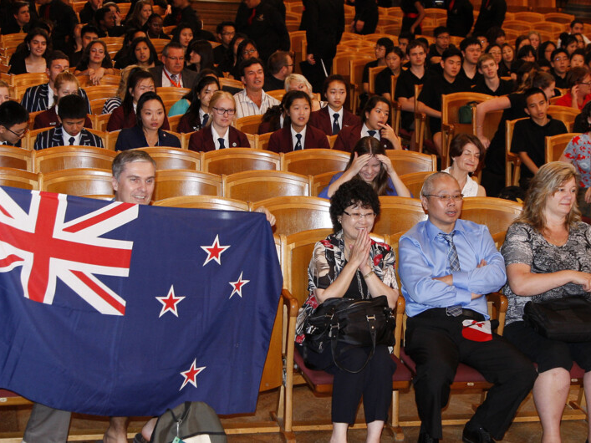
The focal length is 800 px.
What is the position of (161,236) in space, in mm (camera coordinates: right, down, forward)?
(-569, 62, 3390)

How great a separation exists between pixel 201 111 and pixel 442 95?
2410 mm

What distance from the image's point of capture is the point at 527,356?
3.82 metres

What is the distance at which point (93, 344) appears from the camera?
325 centimetres

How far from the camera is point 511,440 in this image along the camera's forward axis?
12.9 feet

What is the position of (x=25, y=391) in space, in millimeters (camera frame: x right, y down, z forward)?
(-1075, 677, 3166)

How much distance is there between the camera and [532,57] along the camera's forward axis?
10.2 m

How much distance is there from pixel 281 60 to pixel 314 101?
46.5 inches

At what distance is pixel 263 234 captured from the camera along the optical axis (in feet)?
11.7

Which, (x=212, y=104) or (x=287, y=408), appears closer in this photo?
(x=287, y=408)

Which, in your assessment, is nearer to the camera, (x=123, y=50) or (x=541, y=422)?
(x=541, y=422)

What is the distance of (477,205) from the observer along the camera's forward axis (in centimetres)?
480

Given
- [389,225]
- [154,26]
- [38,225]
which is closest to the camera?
[38,225]

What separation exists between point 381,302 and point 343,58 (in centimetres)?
718

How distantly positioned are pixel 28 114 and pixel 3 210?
276 cm

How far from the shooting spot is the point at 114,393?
327 cm

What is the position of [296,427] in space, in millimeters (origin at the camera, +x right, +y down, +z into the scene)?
(4, 990, 3832)

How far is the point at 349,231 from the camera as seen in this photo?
12.5 ft

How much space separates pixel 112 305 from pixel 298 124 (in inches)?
128

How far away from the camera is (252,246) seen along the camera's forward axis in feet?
11.6

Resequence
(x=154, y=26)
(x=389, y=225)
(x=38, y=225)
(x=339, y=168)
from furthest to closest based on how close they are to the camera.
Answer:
1. (x=154, y=26)
2. (x=339, y=168)
3. (x=389, y=225)
4. (x=38, y=225)

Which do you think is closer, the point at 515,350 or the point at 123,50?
the point at 515,350

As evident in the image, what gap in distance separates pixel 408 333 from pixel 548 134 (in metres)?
3.64
